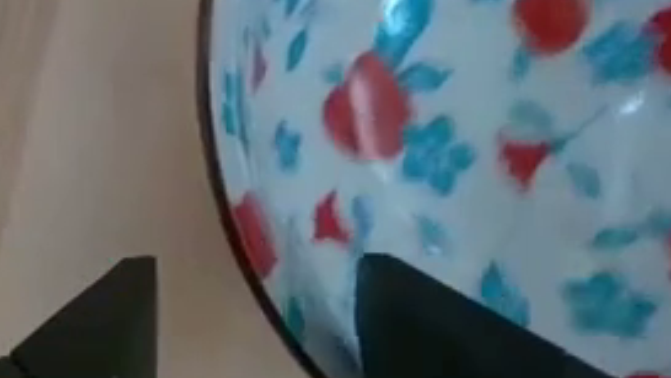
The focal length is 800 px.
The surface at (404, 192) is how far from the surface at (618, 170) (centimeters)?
4.3 cm

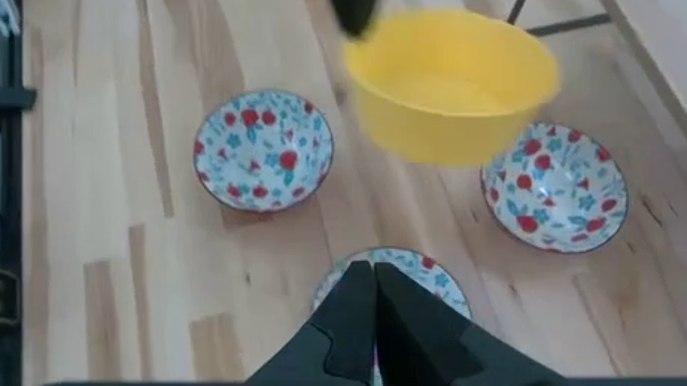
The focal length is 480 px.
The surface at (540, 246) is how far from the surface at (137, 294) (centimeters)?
34.5 cm

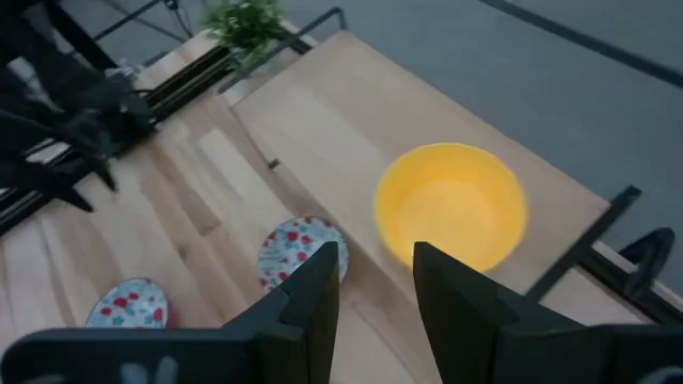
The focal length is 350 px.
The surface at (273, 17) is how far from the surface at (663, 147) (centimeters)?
156.6 cm

